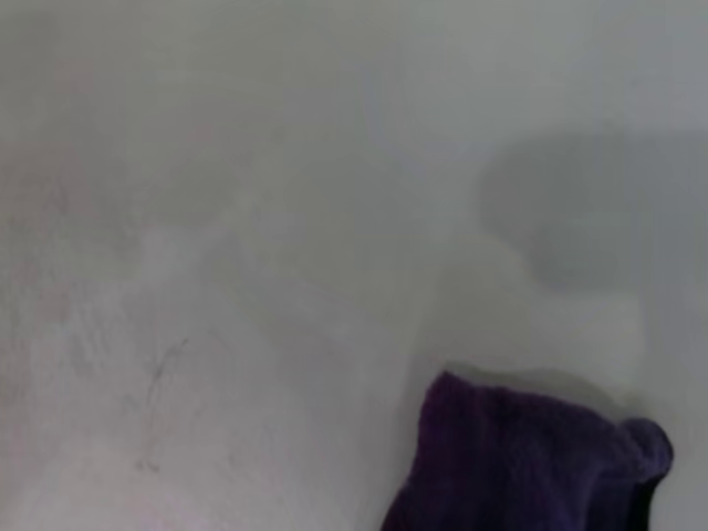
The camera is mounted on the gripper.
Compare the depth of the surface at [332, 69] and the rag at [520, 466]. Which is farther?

surface at [332, 69]

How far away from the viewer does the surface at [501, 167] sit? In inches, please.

9.2

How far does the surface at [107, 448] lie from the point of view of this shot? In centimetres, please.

20.9

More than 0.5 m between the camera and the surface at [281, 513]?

no

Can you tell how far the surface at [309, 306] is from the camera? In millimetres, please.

221

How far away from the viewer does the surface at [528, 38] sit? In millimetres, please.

245

